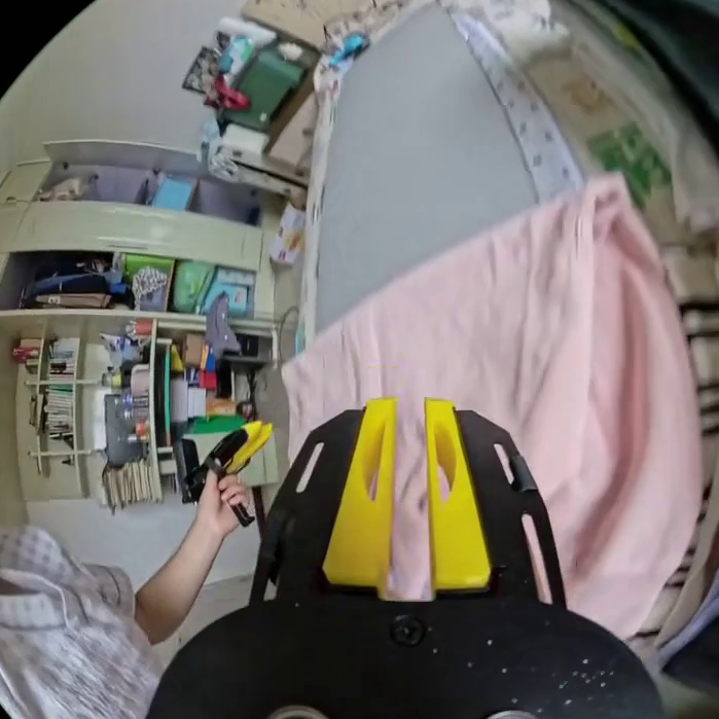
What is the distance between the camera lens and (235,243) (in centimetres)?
194.8

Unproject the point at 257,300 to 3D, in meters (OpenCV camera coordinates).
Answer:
(-0.712, -0.416, 1.970)

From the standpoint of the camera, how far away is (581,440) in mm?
166

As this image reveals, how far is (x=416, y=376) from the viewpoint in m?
0.300

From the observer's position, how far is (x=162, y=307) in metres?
1.646

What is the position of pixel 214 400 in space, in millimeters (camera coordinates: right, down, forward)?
(-1043, 259, 1937)

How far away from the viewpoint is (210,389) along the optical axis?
1.992m

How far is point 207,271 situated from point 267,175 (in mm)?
742

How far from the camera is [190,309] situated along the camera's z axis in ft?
5.871

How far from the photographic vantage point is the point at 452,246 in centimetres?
30.3

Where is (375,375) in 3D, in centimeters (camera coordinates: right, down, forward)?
(1.9, 2.0, 34.8)

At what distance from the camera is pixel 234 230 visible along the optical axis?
77.03 inches

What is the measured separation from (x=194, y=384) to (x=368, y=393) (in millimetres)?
1975

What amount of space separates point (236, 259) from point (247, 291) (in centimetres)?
25.1

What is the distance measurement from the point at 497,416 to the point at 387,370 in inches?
5.66

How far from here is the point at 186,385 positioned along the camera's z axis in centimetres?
185.7
